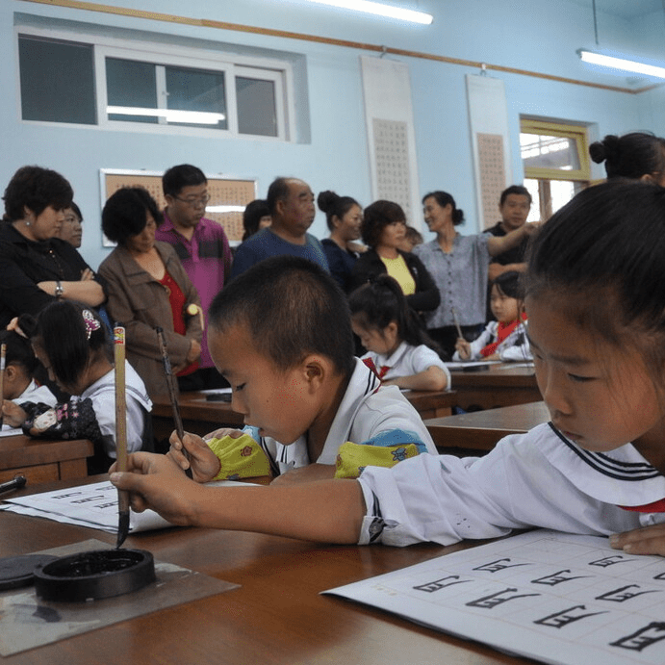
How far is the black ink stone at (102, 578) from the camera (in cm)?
75.2
